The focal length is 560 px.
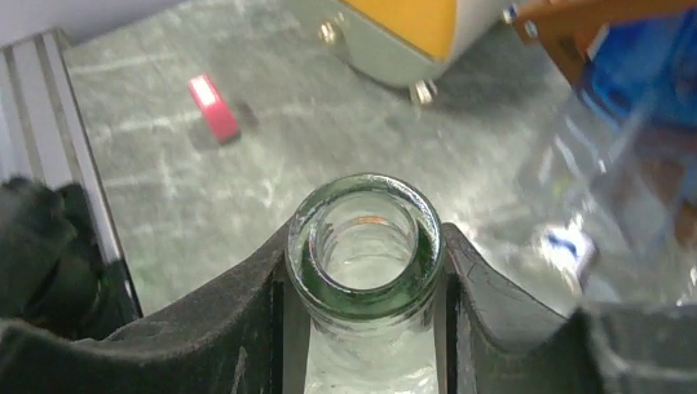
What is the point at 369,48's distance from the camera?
1.486ft

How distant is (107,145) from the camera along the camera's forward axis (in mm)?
515

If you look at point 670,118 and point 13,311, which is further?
point 13,311

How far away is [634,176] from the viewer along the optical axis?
0.26 metres

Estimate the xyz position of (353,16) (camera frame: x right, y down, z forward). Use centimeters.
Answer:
(0.5, -14.3, 43.6)

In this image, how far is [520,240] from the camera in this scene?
42.6cm

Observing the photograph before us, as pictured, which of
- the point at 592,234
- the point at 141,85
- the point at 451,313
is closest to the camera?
the point at 451,313

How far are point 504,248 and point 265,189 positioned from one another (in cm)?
20.0

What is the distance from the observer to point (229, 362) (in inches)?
3.05

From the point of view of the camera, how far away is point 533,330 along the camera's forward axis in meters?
0.07

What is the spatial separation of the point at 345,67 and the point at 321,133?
0.247 ft

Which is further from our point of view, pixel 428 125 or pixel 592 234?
pixel 428 125

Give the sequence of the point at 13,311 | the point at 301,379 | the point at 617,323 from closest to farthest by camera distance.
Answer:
the point at 617,323, the point at 301,379, the point at 13,311

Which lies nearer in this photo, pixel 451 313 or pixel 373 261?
pixel 451 313

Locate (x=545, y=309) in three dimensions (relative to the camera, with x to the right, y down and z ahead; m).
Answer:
(0.030, 0.017, 0.085)

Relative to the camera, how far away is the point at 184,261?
45.4 cm

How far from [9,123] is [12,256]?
0.27 metres

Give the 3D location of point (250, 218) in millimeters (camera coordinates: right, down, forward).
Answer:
(-78, 17, 464)

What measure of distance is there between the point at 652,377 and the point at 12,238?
0.35 metres

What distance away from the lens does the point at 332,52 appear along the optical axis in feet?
1.66

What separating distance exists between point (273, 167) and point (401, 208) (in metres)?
0.36

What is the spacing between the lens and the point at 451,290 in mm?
104

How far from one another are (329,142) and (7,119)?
301mm
